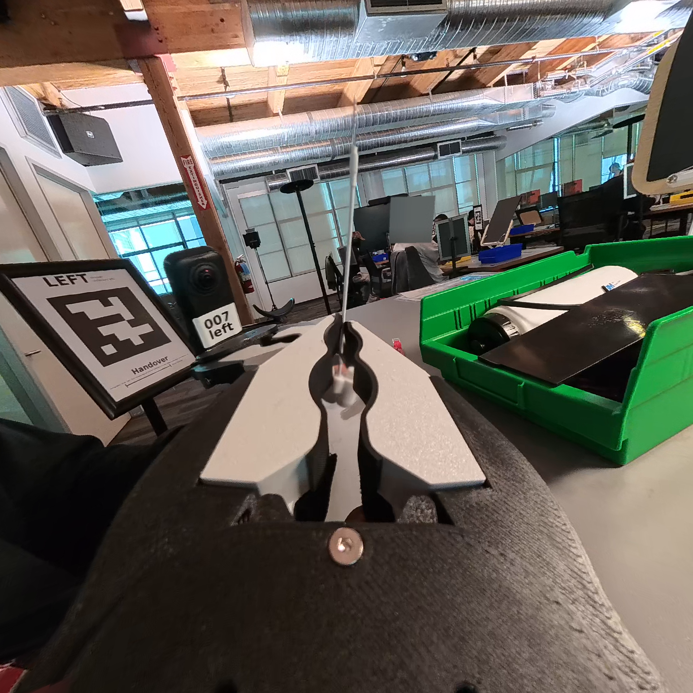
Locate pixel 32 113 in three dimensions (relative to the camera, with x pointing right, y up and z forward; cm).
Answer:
(-296.5, 219.9, 274.4)

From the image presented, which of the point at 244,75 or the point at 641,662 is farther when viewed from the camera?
the point at 244,75

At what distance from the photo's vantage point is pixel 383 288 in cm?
394.1

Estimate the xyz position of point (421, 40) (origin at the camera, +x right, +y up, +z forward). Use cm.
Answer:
(64.3, 262.6, 249.6)

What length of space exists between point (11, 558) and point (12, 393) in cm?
256.4

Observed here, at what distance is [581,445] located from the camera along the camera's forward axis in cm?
21.0

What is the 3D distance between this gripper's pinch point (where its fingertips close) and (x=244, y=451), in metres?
0.095

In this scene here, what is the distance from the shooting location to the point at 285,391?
89 mm

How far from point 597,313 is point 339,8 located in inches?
120.85

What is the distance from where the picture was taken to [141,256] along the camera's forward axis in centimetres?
495.7

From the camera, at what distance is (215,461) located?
6.8 centimetres

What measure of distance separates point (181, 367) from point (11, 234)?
9.021 feet

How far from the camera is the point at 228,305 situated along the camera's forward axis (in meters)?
0.262

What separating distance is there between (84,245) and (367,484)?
4128mm

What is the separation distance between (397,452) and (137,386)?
633 millimetres

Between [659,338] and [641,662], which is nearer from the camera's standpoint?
[641,662]

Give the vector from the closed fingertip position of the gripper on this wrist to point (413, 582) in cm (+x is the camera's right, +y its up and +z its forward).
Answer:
(1.3, -5.3, -10.6)

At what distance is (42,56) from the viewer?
7.215ft

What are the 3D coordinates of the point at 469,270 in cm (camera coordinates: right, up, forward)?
(106.4, 65.5, 251.8)

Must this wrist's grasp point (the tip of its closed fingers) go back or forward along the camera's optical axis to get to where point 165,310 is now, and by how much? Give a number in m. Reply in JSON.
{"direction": "forward", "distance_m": 0.536}

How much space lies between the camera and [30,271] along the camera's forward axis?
0.508 meters

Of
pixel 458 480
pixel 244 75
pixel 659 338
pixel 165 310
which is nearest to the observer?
pixel 458 480

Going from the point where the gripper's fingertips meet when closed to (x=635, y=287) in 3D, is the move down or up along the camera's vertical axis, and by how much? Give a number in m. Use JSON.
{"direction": "up", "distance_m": 0.040}

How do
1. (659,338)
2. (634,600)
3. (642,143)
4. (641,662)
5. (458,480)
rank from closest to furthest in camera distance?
1. (641,662)
2. (458,480)
3. (634,600)
4. (659,338)
5. (642,143)

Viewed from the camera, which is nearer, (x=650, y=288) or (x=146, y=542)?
(x=146, y=542)

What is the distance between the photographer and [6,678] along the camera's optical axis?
176mm

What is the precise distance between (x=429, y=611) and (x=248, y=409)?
5.9 centimetres
